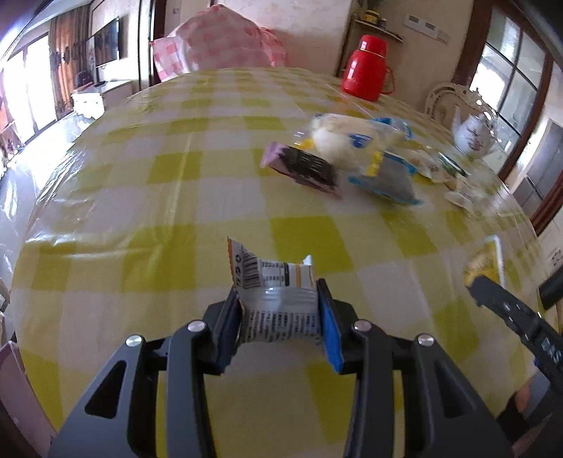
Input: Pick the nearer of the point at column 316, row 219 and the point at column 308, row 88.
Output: The point at column 316, row 219 sits closer.
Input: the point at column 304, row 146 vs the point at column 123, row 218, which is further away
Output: I think the point at column 304, row 146.
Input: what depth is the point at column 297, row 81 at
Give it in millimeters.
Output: About 570 millimetres.
